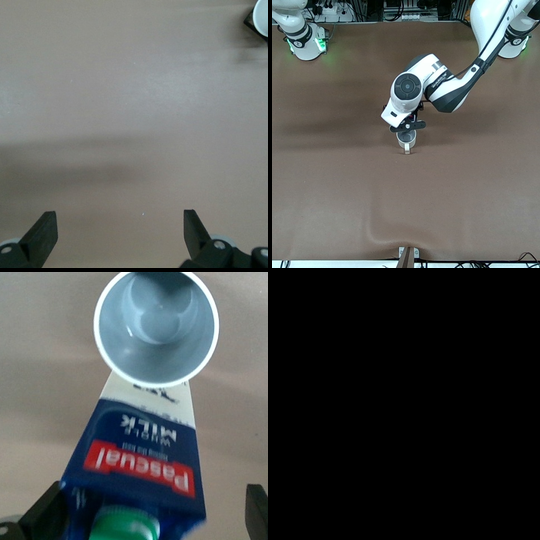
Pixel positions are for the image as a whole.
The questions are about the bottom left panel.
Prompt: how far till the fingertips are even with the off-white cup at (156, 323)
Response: 134mm

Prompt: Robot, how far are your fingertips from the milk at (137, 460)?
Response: 33mm

